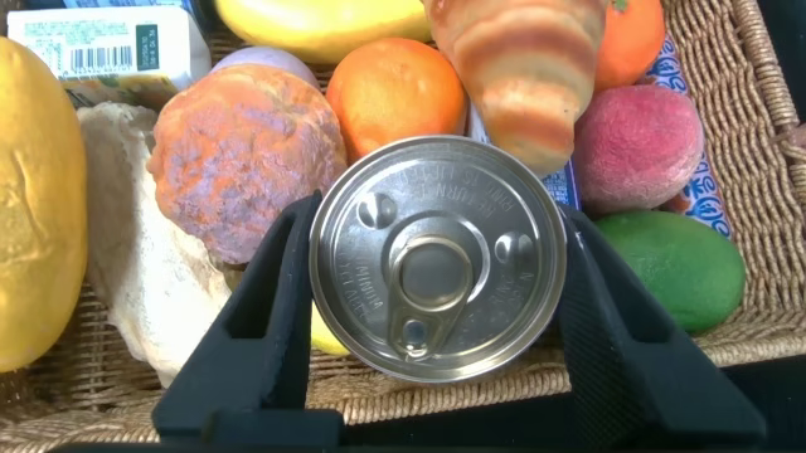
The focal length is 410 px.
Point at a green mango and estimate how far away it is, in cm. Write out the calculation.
Pixel: (666, 263)
Edge pixels: (645, 212), (730, 315)
Size in pixels = √((730 - 645)² + (315 - 212)²) = 134 px
Physical size ≈ 5.9 cm
Depth = focal length · physical size / size in pixels = 410 · 5.9 / 134 = 18.1 cm
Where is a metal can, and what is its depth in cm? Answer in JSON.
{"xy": [436, 257], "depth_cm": 10.0}
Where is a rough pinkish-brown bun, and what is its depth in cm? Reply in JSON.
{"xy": [239, 150], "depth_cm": 13.4}
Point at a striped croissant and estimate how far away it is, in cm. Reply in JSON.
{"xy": [523, 63], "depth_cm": 15.3}
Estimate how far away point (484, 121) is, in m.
0.171
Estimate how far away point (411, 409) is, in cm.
15.6
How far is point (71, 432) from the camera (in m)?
0.151
